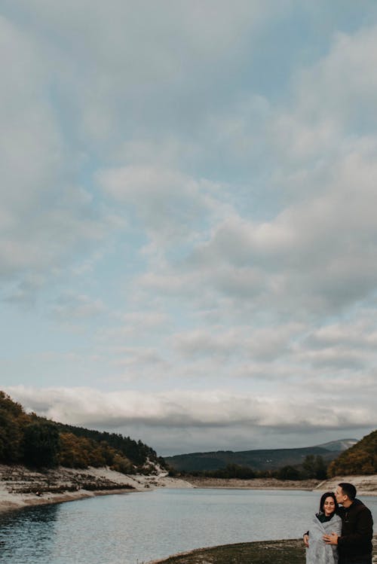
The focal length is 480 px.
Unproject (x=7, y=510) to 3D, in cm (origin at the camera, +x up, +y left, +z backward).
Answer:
(-3069, 2428, -6397)

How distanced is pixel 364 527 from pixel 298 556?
23.1m

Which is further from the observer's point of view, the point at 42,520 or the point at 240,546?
the point at 42,520

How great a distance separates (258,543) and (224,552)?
6614mm

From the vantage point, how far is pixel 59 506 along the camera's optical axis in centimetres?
7844

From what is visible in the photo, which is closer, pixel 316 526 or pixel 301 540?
pixel 316 526

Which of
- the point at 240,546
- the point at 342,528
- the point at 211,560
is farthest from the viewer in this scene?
the point at 240,546

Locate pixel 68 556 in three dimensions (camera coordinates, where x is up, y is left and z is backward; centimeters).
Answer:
(-2028, 881, -3522)

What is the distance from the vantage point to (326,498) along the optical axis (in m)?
12.2

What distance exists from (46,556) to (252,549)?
14998mm

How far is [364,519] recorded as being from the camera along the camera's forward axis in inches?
456

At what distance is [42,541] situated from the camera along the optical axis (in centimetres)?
4131

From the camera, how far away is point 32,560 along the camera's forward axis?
32.7 metres

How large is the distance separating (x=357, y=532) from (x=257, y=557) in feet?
73.2

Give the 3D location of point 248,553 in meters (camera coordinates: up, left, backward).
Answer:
(-18.73, -4.14, -32.97)

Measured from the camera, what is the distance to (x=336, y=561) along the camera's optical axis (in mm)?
11930

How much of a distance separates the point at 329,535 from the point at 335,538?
0.22 meters

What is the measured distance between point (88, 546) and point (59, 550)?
354 centimetres

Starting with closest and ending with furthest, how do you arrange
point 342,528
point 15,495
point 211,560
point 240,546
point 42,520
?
point 342,528
point 211,560
point 240,546
point 42,520
point 15,495

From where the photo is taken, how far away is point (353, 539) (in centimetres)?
1155

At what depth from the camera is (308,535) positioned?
1269cm

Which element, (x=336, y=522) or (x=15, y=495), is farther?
(x=15, y=495)

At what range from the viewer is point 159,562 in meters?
30.2
